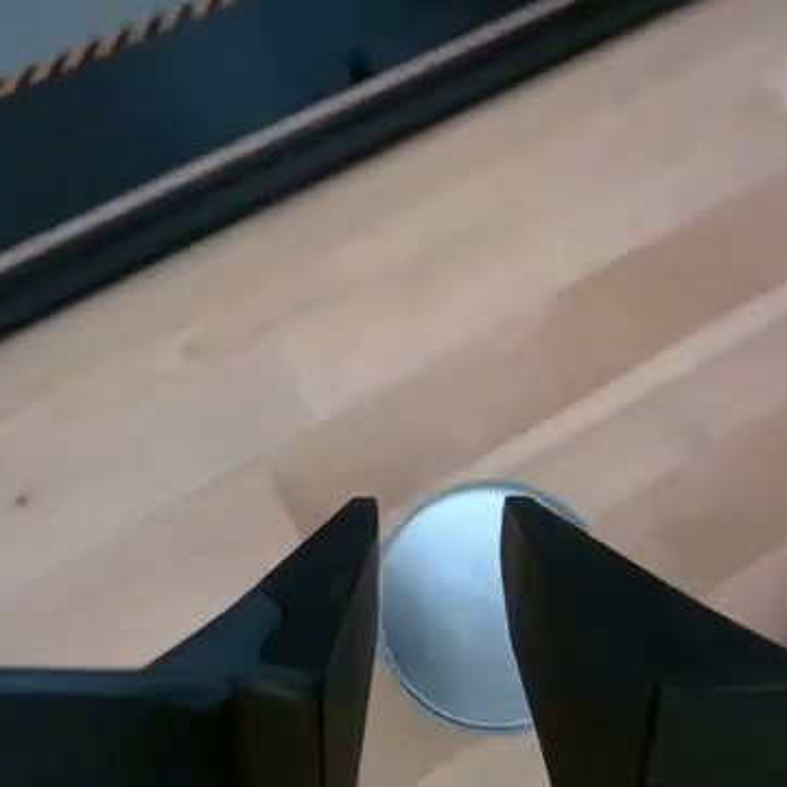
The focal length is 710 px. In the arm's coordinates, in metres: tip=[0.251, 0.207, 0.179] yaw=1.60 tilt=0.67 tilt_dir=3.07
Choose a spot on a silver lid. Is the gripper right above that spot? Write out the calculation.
Silver lid: at (444, 635)
Going straight down, the gripper lands at: (361, 591)
Gap right in the image: about 0.016 m
Gap up in the image: about -0.016 m
Image right, in the arm's axes = (cos(yaw), sin(yaw)) = (cos(1.60), sin(1.60)) = (-0.029, 1.000)
Image up, in the arm's axes = (-sin(yaw), cos(yaw)) = (-1.000, -0.029)
Move = gap right * image right + gap up * image up = 0.016 * (-0.029, 1.000) + (-0.016) * (-1.000, -0.029) = (0.016, 0.016) m
Target = tip + move = (0.251, 0.207) + (0.016, 0.016) = (0.267, 0.223) m
Length of the move = sqrt(0.016^2 + 0.016^2) = 0.023 m
Lined up (within 0.02 m)? 0.023 >= 0.02, so no
